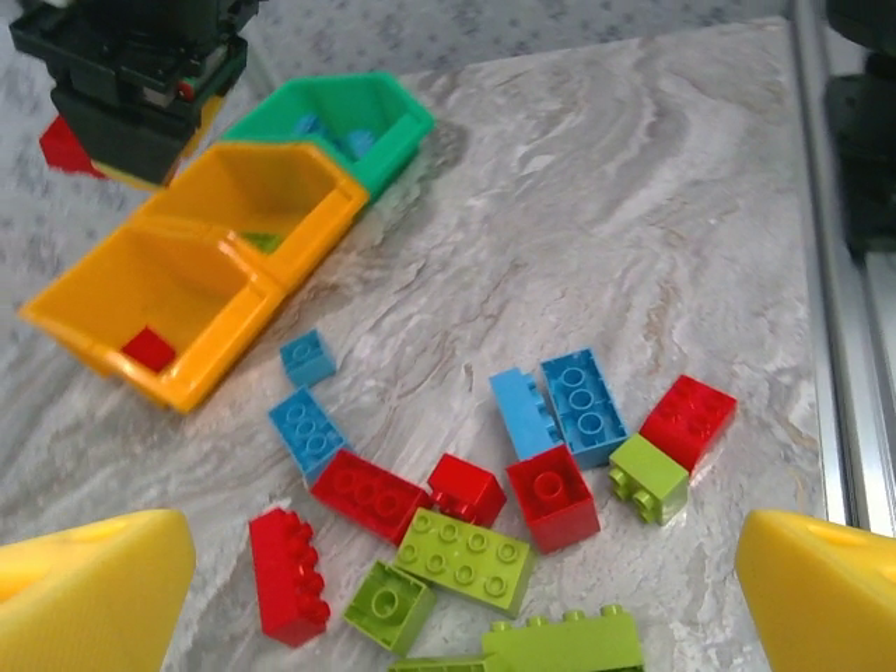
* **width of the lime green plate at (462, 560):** 3 cm
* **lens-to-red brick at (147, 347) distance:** 45 cm
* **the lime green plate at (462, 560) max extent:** 7 cm
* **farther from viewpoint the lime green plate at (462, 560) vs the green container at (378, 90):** the green container
